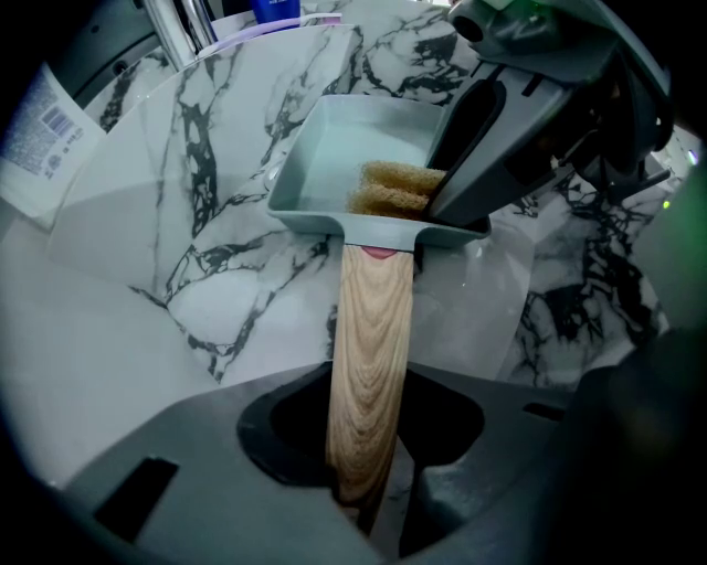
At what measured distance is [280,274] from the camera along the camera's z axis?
128 millimetres

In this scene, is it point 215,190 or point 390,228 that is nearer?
point 390,228

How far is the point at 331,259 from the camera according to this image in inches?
5.16

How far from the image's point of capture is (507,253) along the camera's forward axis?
0.132 metres

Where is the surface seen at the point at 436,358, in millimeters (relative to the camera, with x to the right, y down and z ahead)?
(61, 58, 111)

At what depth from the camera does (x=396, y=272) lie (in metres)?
0.094

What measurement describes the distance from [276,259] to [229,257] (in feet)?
0.167

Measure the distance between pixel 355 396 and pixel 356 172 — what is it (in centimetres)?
18.1

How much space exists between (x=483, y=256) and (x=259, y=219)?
0.212 meters

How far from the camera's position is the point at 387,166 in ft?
0.319

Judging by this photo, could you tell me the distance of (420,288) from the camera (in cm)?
12.3

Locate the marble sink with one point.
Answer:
[165, 220]

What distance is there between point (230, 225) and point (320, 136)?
0.148 m

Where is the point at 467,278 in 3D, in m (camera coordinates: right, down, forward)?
(0.095, -0.002, 0.125)

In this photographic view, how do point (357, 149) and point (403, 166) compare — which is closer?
point (403, 166)

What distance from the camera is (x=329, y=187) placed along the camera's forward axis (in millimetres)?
145

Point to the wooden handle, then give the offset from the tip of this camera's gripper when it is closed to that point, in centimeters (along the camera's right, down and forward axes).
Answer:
[370,354], offset (0.0, -1.9, -3.5)

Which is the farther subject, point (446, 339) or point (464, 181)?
point (446, 339)

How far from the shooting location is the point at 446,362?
0.361ft
